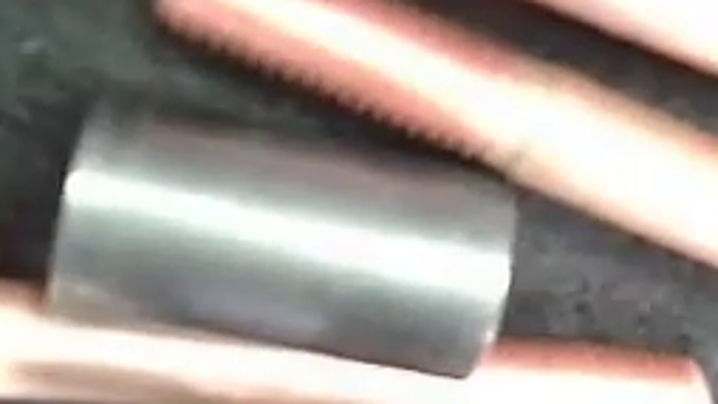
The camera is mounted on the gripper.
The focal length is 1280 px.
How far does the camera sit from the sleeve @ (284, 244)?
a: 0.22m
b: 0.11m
b: 0.11m
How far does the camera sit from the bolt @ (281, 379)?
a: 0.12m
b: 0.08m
a: 0.12m
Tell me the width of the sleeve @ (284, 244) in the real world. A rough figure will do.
0.02m
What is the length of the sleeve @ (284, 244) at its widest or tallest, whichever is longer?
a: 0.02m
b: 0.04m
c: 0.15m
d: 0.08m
b: 0.04m
